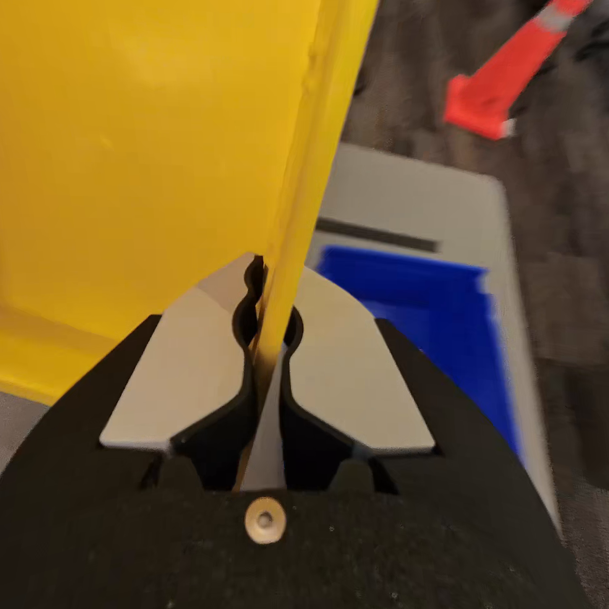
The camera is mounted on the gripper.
Range to the grey counter at (424,197) (cm)?
It's about 59.0 cm away.
What's the depth of the orange cone at (547,27) in this frame (cm)?
Somewhere near 136.3 cm.
How far from the camera would you say the blue box at (433,311) is (cm)?
About 51.2 cm from the camera.
Say whether point (578,77) is located less than 100 cm from the camera that shot this.
No.
Need depth of point (158,94) from the camera. Measure in cm.
13.5 cm, roughly.
When you look at this picture and think about how far things are from the camera, which would you say is nearer, point (411,252) or point (322,390)?
Going with point (322,390).
What's the front-to-back distance from point (419,364) to point (71,119), relative to the camera (cm)?
About 5.8 cm.
